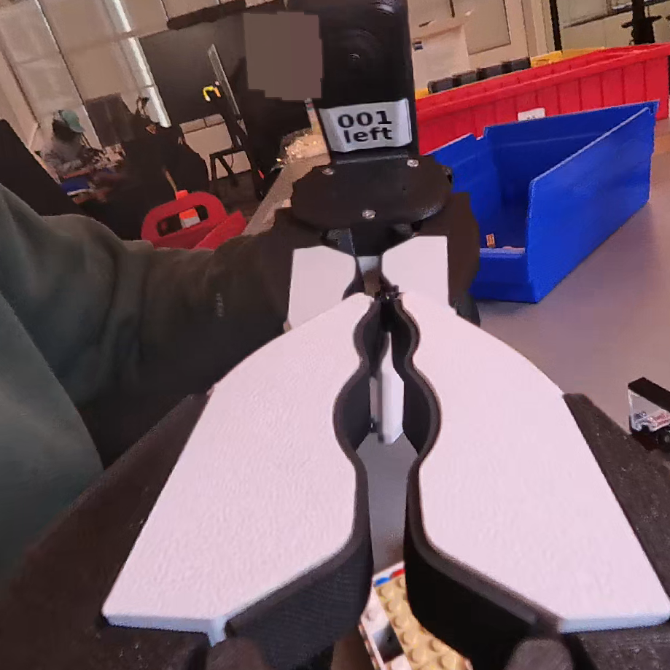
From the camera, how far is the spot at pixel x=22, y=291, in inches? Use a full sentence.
Seen from the camera, the spot at pixel x=22, y=291 lies at a depth of 15.8in.
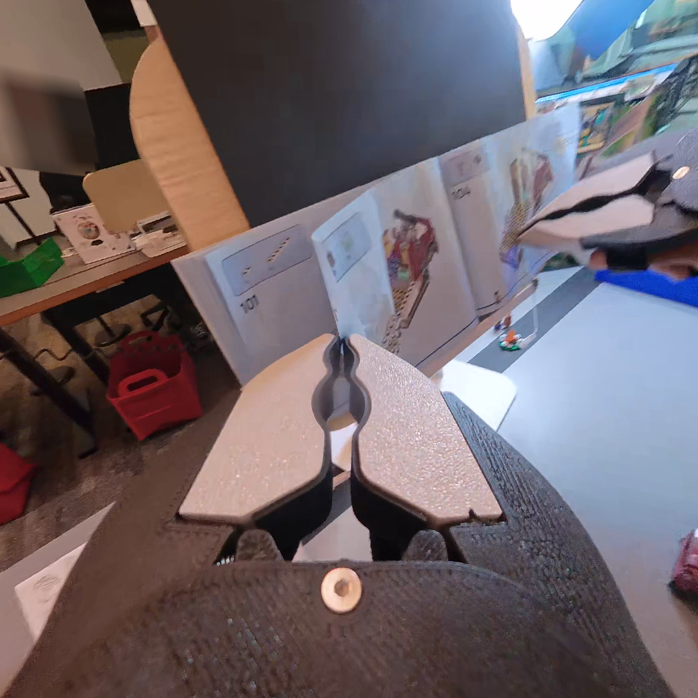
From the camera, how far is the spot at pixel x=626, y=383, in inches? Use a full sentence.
Seen from the camera, the spot at pixel x=626, y=383 lies at a depth of 16.1in.
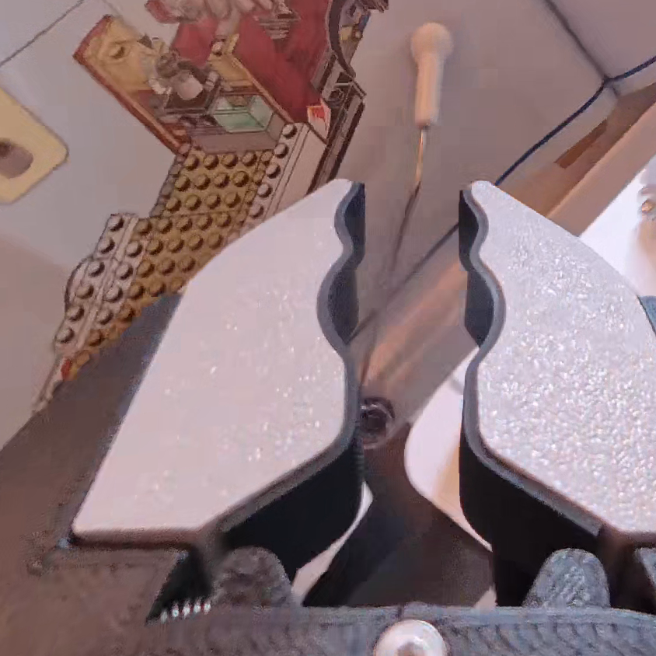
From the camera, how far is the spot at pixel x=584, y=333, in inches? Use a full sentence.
Seen from the camera, the spot at pixel x=584, y=333 lies at a depth of 3.3in.
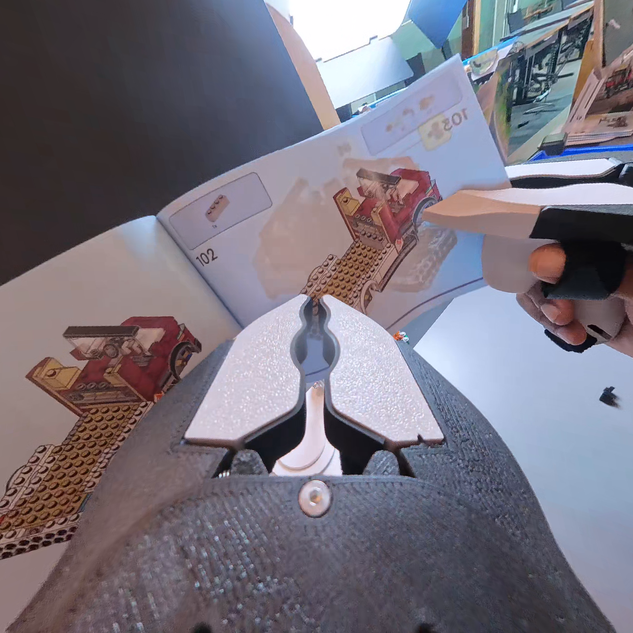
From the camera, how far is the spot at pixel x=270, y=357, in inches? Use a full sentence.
Seen from the camera, the spot at pixel x=270, y=357 lies at a depth of 3.5in.
